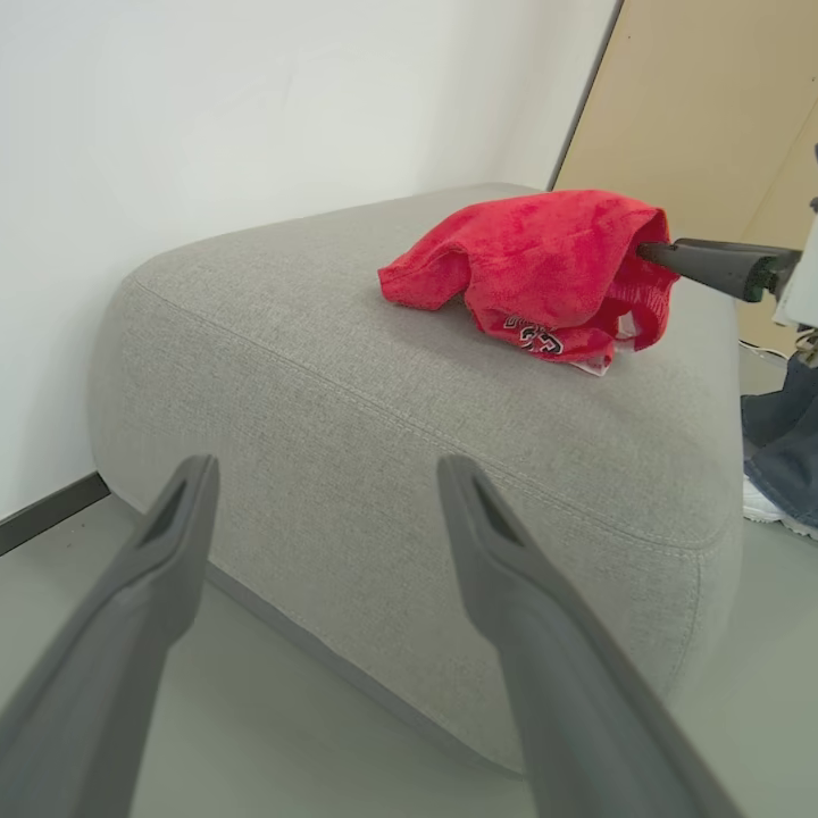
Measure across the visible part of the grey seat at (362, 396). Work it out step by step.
True size ≈ 51.5 cm
Edges: (134, 271), (734, 601)
Size in pixels = sqrt((734 - 134)^2 + (601 - 271)^2) = 685 px
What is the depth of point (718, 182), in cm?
160.3
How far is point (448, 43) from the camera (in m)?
0.87
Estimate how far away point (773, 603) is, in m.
0.77
